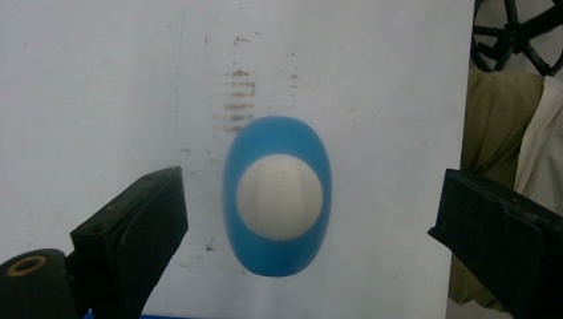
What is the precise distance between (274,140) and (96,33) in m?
0.268

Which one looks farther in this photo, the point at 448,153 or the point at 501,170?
the point at 501,170

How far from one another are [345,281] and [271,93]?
210 millimetres

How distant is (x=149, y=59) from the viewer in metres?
0.288

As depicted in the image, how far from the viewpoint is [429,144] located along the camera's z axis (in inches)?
11.95

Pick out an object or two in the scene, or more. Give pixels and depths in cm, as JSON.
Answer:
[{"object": "round white cap", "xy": [279, 198], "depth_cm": 10.1}]

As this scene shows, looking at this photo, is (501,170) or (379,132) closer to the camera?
(379,132)

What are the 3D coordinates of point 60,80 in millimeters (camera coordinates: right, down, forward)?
(-221, -79, 285)

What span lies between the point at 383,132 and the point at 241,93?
152 mm

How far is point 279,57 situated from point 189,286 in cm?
25.1

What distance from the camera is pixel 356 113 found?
299 millimetres

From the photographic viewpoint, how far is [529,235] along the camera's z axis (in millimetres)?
63

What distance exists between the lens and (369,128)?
300 mm

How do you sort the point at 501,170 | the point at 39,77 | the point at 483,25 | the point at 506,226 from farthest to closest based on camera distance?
the point at 483,25
the point at 501,170
the point at 39,77
the point at 506,226

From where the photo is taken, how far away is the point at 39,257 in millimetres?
61

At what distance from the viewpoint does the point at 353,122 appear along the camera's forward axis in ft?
0.980

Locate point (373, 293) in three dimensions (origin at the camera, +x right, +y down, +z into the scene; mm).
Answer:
(97, 141, 304)

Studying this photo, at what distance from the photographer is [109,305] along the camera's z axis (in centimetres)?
6.4
